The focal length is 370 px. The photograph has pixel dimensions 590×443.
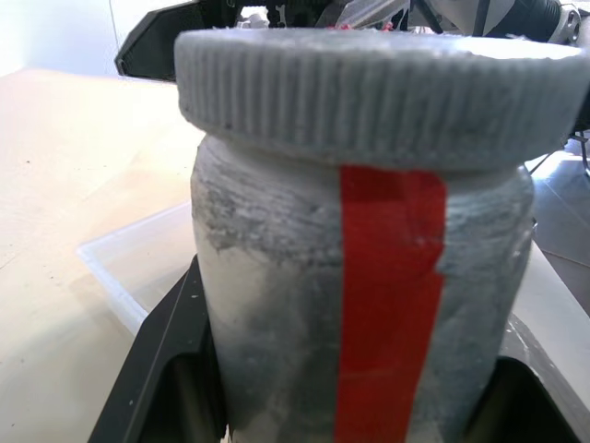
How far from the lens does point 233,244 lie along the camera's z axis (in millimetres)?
61

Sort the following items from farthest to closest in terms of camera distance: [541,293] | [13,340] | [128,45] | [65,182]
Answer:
1. [65,182]
2. [541,293]
3. [13,340]
4. [128,45]

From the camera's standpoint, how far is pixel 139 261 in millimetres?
237

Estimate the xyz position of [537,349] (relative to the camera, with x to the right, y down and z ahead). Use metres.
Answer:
(0.044, 0.023, 0.065)

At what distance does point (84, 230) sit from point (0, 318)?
0.275 feet

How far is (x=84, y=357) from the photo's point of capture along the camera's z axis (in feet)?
0.592

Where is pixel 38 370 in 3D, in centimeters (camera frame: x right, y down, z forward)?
(-12.4, 7.2, 17.3)

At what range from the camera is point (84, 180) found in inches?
12.75

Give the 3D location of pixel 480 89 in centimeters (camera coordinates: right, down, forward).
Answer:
(2.5, -1.8, 4.8)

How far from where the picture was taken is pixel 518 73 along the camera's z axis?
4.8 cm

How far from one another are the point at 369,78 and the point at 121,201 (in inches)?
11.63

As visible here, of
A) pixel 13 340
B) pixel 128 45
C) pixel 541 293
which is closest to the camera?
pixel 128 45

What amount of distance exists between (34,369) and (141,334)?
15.7 cm

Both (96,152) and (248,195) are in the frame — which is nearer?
(248,195)

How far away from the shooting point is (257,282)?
0.198 ft

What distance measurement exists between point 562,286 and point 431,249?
0.264 metres

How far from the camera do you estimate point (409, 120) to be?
5.0 cm

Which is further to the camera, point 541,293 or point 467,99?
point 541,293

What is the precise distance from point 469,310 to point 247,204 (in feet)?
0.134

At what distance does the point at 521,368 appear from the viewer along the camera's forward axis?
2.45 inches

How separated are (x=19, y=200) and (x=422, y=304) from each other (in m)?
0.338

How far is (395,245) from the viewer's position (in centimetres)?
5.6

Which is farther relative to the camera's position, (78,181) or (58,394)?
(78,181)
